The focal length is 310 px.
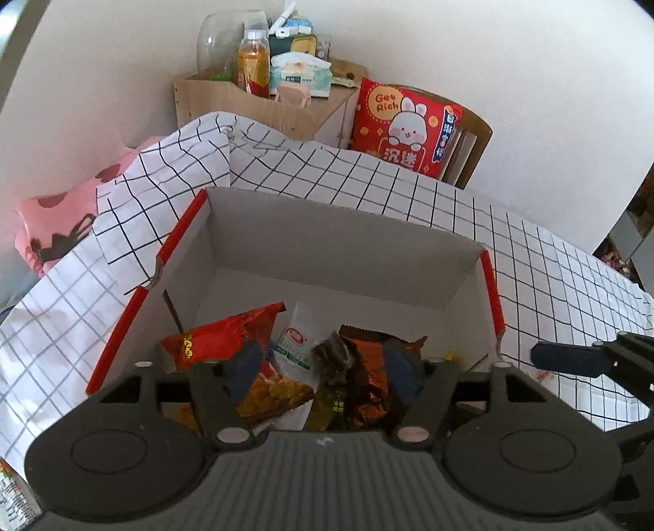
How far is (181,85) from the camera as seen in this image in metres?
0.52

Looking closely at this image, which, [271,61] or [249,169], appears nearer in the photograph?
[249,169]

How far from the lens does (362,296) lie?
13.33 inches

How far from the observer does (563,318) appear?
363mm

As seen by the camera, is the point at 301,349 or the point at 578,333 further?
the point at 578,333

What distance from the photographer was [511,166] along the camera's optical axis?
0.98m

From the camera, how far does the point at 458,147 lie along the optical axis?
37.36 inches

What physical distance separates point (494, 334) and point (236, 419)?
21.5 centimetres

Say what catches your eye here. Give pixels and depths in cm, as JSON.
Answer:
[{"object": "orange-brown packet", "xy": [368, 380], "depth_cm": 23.2}, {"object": "white packet", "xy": [296, 339], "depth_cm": 24.5}, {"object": "small brown sweet", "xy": [332, 354], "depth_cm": 22.9}, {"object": "red chips bag", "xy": [229, 339], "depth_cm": 18.1}, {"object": "red rabbit cushion", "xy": [405, 127], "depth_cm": 88.0}, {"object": "white checked cloth", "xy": [531, 262], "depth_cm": 43.2}]

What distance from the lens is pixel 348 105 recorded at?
2.543 feet

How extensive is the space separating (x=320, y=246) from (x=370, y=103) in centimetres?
77.7

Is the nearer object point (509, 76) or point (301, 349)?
point (301, 349)

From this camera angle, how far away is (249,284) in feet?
1.07

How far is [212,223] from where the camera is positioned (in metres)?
0.29

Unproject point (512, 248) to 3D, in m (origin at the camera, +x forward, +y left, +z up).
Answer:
(0.444, -0.312, 0.041)

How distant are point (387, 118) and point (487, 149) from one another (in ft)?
1.39

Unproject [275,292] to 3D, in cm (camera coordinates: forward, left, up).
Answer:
(32.6, 5.4, -2.1)

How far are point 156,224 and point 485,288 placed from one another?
1.250ft
